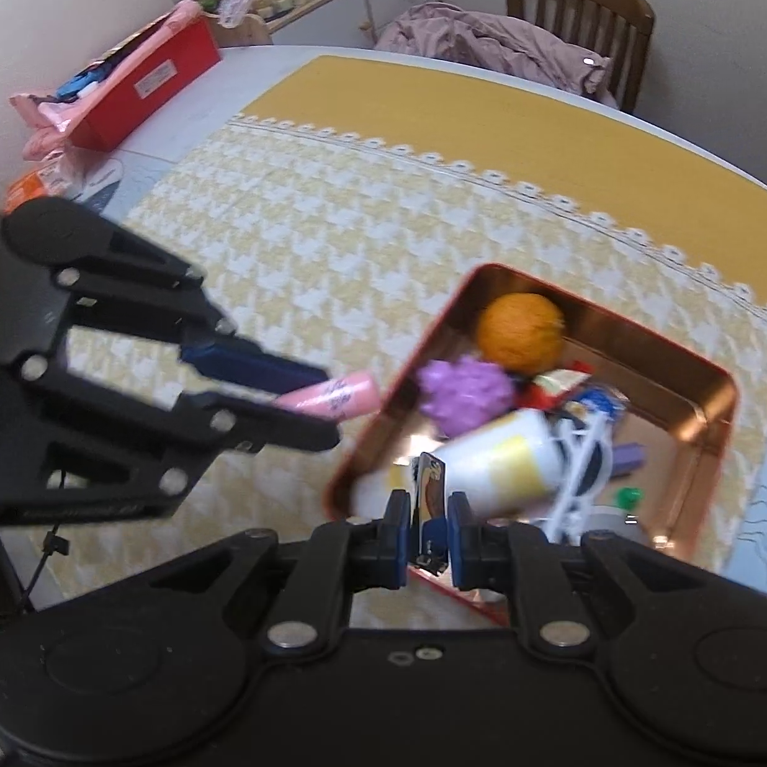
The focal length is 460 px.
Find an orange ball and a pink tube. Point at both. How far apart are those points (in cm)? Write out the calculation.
Orange ball: at (520, 334), depth ≈ 26.5 cm
Pink tube: at (340, 396), depth ≈ 16.9 cm
Difference across the image ≈ 9.3 cm
Depth difference = 26.5 − 16.9 = 9.6 cm
Total distance = √(difference across the image² + depth difference²) = √(9.3² + 9.6²) = 13.4 cm
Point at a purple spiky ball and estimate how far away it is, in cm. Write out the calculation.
Location: (465, 393)
Edges: (420, 411), (502, 370)
Apparent span = √((502 − 420)² + (411 − 370)²) = 92 px
Physical span ≈ 5.4 cm
Distance = focal length × physical span / apparent span = 460 × 5.4 / 92 = 27.0 cm
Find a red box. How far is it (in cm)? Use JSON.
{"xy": [142, 88], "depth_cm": 53.5}
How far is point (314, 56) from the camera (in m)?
0.566
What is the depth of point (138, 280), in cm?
14.2
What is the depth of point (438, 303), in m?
0.347
